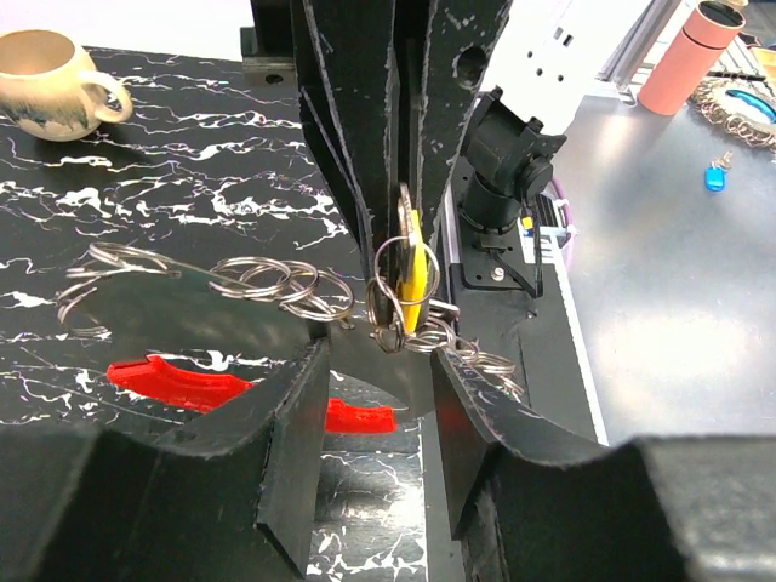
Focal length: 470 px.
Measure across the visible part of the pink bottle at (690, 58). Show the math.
True size ≈ 6.1 cm
Edge pixels: (672, 44), (707, 71)
Size in pixels = sqrt((707 - 672)^2 + (71 - 44)^2) = 44 px
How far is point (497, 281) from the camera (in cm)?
49.6
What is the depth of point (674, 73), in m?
0.65
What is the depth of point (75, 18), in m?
0.63
